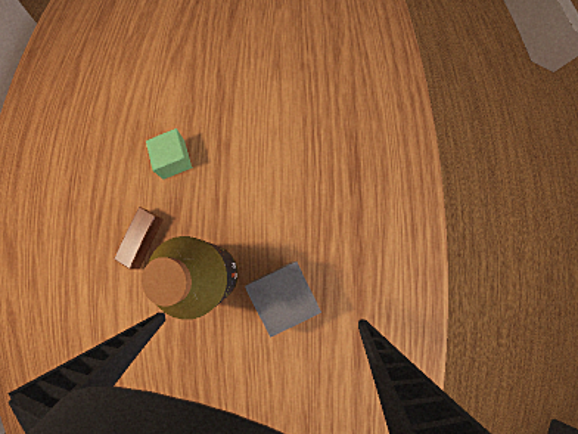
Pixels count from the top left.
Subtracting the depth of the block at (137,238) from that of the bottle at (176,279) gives -12 centimeters.
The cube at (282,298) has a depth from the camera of 27 centimeters.
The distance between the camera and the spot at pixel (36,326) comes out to 29 centimeters.
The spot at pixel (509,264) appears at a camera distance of 120 centimeters.
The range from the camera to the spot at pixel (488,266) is 119 centimeters.
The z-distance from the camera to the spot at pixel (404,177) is 36 centimeters.
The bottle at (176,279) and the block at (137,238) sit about 16 centimeters from each other.
